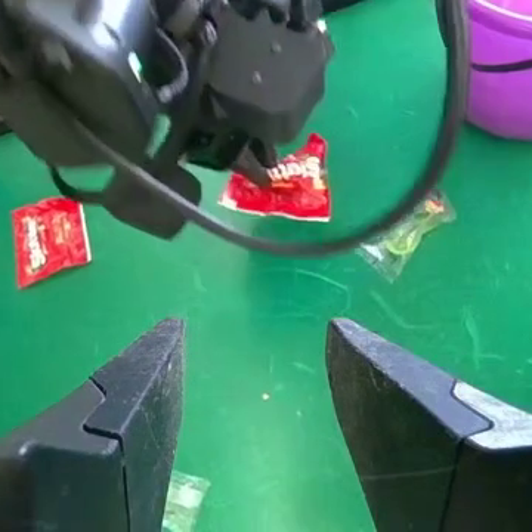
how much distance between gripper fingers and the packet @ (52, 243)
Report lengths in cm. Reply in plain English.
It's 37.4 cm.
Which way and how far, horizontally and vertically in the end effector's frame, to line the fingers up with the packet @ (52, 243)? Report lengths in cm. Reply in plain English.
Shift 16.6 cm left and 8.2 cm down.
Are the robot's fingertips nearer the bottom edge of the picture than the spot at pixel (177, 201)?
Yes.
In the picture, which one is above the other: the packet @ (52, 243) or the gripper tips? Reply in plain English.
In the picture, the packet @ (52, 243) is above the gripper tips.
